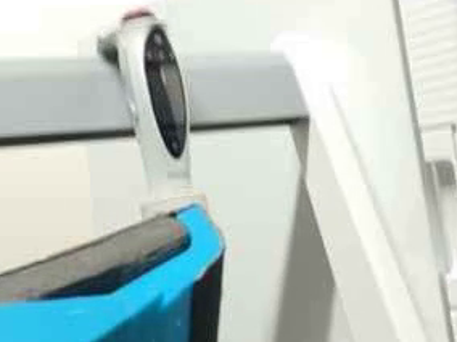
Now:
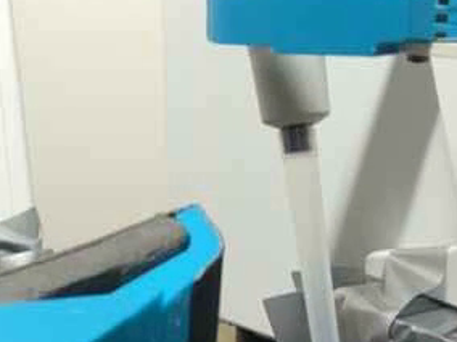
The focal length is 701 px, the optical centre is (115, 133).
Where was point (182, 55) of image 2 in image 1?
[110, 221]
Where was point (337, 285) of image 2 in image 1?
out of view
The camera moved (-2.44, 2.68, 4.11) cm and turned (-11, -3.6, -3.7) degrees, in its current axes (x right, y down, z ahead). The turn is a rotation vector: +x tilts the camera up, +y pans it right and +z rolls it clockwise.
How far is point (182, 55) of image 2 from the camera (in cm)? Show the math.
Match in image 1: (110, 221)
Lens distortion: small
Corrected for the turn = (110, 221) rotated by (11, 3.6, 3.7) degrees = (153, 87)
Shift in y = 87 - 55 = 32 px
Pixels from centre = 87 - 133 = -46 px
Depth = (focal length * move down - pixels from centre * move ahead) / shift = (701 * 2.68 - (-46) * 4.11) / 32 = (1878.68 - (-189.06)) / 32 = 2067.74 / 32 = 64.6 cm
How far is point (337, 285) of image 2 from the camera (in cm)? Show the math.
Match in image 1: out of view, so can't triangulate
Depth by eye: about 47.9 cm
